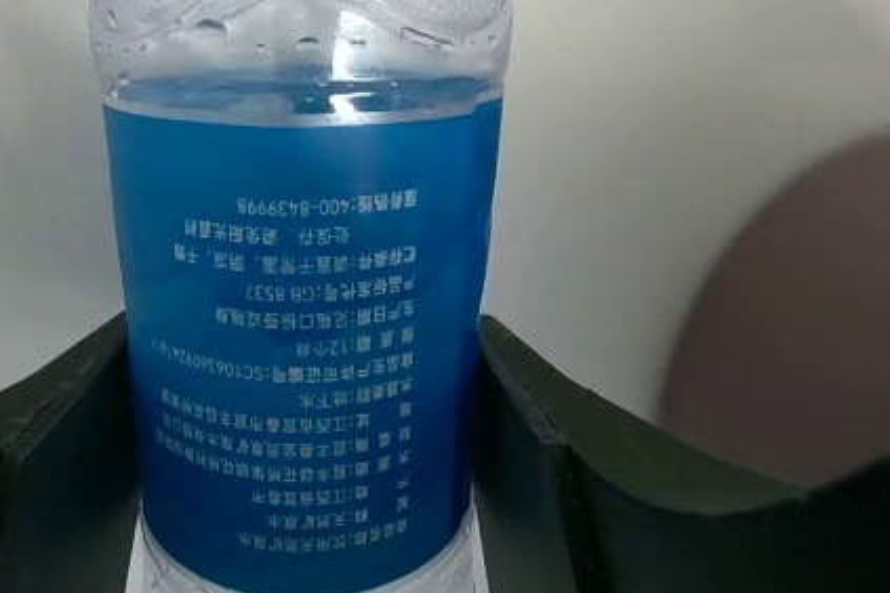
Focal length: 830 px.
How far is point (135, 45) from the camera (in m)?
0.101
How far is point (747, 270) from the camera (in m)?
0.213
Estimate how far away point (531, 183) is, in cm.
20.1
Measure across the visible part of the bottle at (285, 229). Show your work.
True span ≈ 5.1 cm
Endpoints: (118, 229), (489, 229)
Apparent span = 489 − 118 = 371 px
